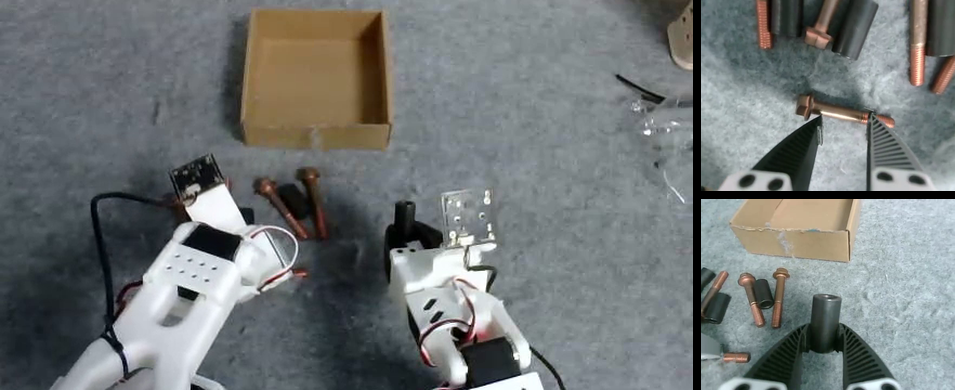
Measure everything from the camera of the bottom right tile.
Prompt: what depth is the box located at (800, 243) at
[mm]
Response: Around 217 millimeters

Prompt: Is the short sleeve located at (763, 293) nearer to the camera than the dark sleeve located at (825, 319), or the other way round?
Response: The dark sleeve

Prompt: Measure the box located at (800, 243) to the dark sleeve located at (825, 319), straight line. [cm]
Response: Around 13.2 centimeters

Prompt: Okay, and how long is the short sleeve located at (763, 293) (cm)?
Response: Around 3.8 centimeters

